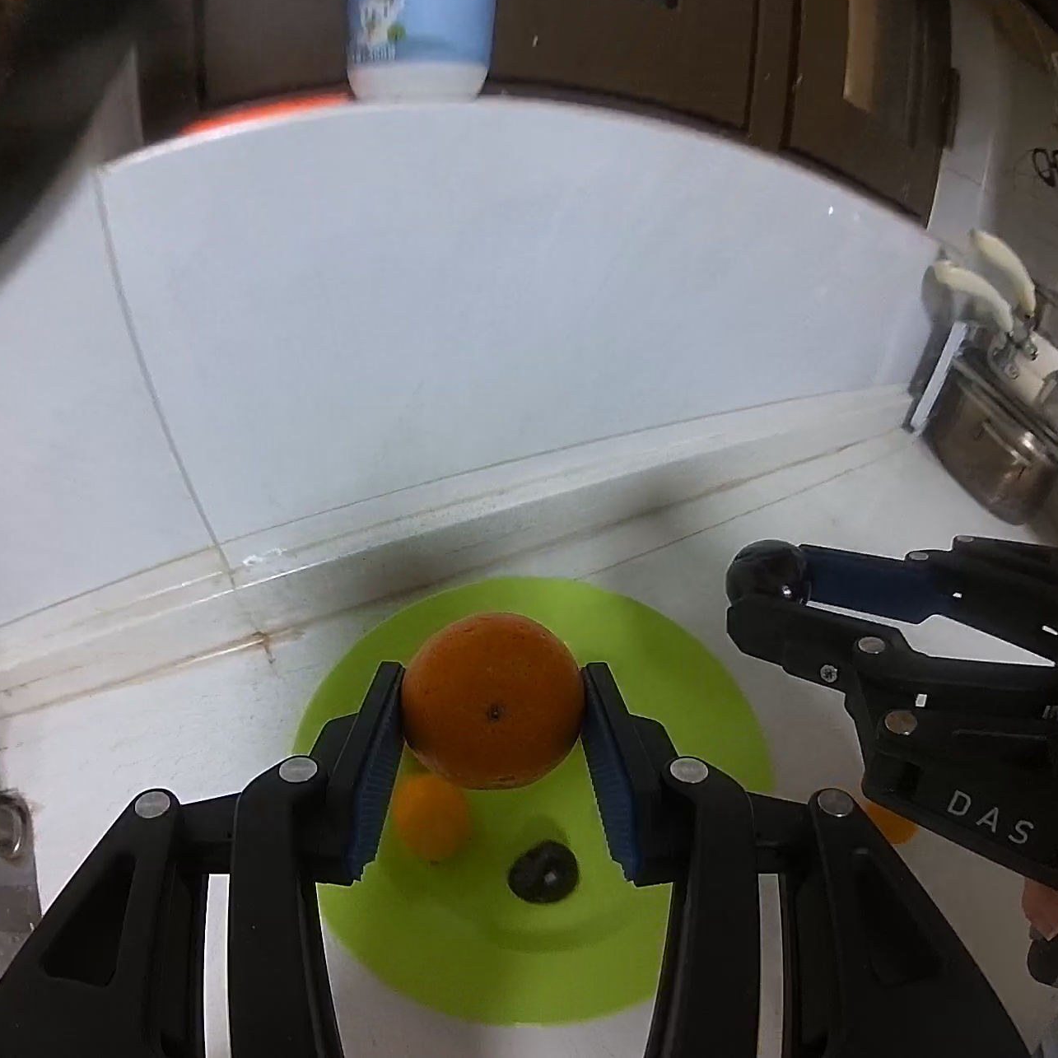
Report the depth value at the large orange at (491,687).
=> That's 96 mm.
Report the depth value at the green plate.
=> That's 158 mm.
Report the depth value at the dark fruit at (546,873).
=> That's 163 mm.
